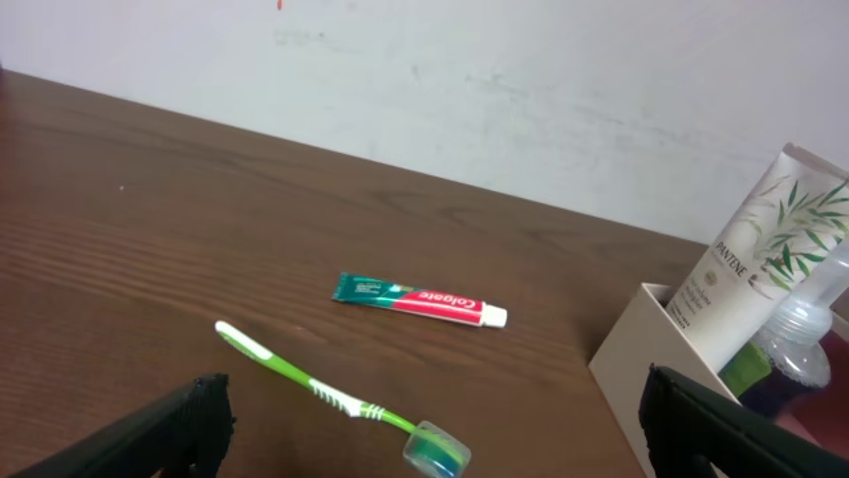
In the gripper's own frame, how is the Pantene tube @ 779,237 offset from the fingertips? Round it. Right 20 centimetres; down 3 centimetres; forward 14 centimetres.
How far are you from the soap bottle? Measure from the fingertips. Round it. 28 centimetres.
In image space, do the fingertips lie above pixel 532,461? Yes.
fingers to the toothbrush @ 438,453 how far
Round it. 18 centimetres.
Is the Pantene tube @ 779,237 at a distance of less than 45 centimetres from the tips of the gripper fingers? Yes.
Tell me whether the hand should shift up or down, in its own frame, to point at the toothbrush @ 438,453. Down.
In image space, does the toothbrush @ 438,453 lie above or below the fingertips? Below.
